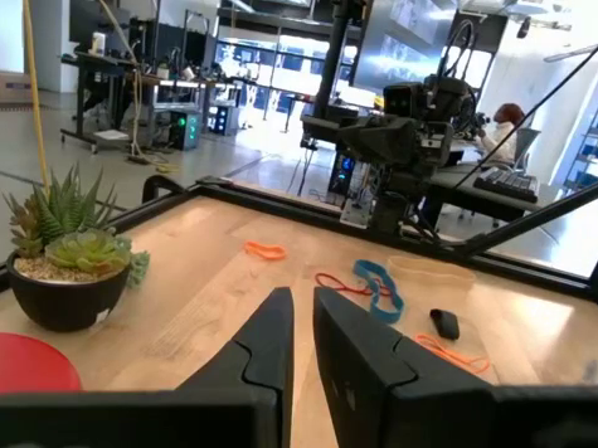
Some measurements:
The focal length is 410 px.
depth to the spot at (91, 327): 0.34 m
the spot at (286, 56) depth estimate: 4.55 m
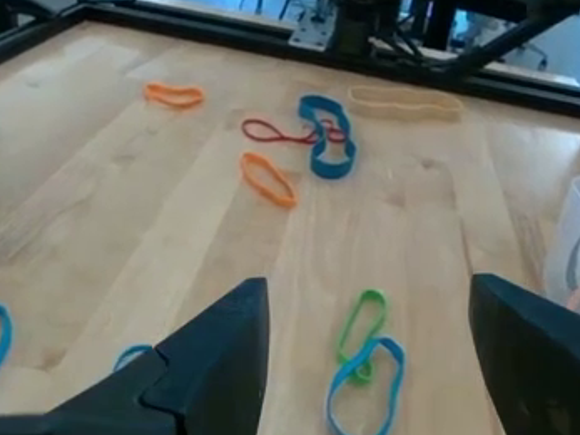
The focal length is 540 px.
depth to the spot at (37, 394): 0.27 m
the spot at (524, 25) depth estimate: 0.66 m
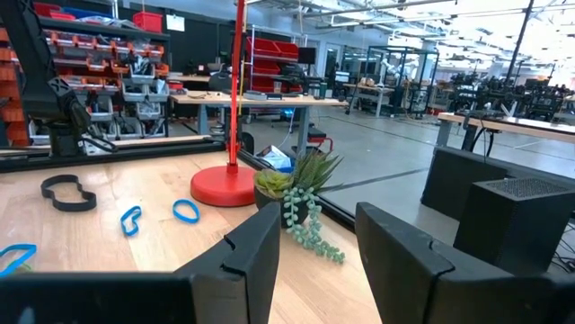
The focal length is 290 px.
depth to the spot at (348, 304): 0.32 m
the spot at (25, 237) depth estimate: 0.38 m
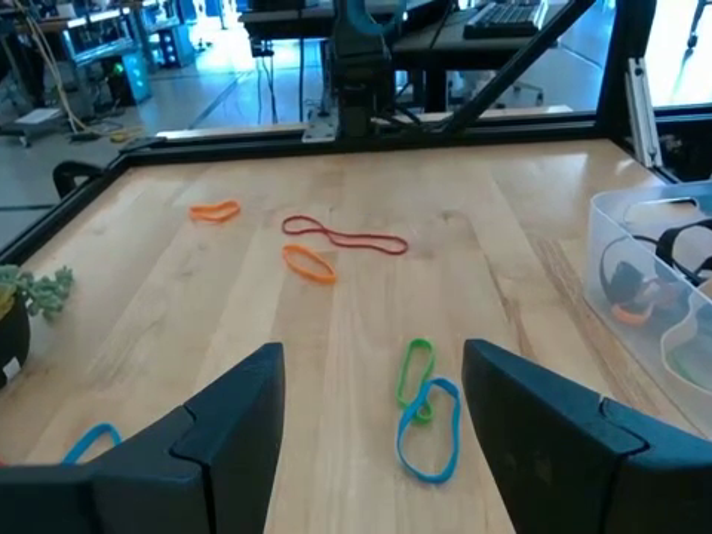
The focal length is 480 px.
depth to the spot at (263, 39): 1.24 m
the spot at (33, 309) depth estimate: 0.39 m
